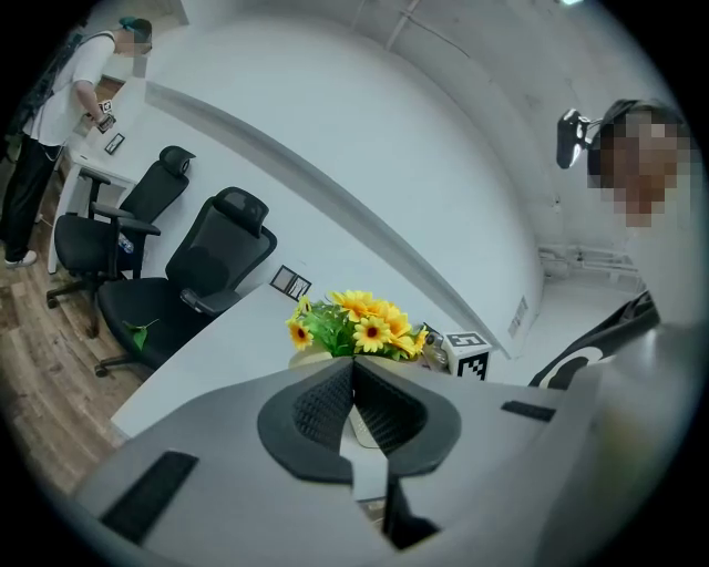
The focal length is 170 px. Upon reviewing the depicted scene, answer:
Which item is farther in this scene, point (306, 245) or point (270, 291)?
point (306, 245)

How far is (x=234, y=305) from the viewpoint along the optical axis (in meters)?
0.524

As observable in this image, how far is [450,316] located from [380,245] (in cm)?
101.8

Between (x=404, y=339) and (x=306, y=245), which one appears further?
(x=306, y=245)

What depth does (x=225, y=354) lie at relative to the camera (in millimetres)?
314

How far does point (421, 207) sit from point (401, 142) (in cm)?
48.6

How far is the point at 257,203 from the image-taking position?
77.0cm

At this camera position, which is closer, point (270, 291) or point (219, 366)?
point (219, 366)

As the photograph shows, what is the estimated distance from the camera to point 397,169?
38.04 inches

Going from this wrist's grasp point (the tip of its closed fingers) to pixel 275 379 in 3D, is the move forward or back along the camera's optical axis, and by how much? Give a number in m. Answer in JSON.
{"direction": "back", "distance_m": 0.035}

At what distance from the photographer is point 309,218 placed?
3.320 feet

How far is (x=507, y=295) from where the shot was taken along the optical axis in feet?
5.256

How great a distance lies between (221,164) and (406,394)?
1395 mm

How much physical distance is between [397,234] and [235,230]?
0.963 m

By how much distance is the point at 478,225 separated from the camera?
125.8cm

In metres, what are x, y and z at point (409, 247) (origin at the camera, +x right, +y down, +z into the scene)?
(0.392, -0.220, 1.113)

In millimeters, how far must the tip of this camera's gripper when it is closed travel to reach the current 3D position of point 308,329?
96

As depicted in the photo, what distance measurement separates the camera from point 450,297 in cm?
143.0

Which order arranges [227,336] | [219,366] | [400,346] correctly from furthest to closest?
1. [227,336]
2. [219,366]
3. [400,346]

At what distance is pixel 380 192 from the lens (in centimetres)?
95.9

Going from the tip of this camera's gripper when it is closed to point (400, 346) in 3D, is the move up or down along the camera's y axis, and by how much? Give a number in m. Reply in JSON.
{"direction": "down", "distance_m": 0.028}

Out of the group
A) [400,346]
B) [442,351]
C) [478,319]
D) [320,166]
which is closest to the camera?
[400,346]

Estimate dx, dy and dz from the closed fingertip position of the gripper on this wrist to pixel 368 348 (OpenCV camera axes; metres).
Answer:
(0.008, 0.017, 0.054)

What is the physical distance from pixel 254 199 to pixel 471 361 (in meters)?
1.044

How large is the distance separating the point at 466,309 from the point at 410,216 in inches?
43.99

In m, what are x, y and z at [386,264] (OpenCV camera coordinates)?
(0.243, -0.110, 1.196)

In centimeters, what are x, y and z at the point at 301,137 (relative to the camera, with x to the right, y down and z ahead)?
(-29.3, -82.0, 77.8)
